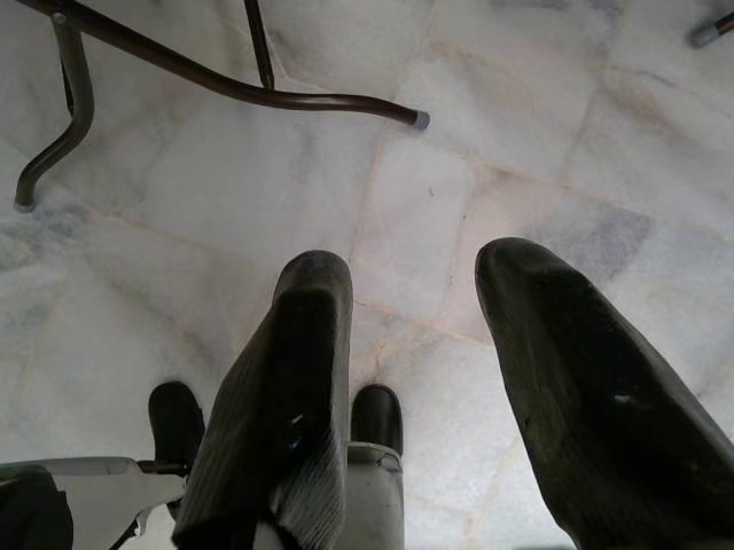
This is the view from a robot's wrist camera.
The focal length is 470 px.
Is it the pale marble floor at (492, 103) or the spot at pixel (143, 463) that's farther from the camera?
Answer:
pale marble floor at (492, 103)
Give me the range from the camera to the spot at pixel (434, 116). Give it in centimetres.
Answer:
69.3
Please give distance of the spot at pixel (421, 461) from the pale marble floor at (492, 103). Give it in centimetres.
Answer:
53.0
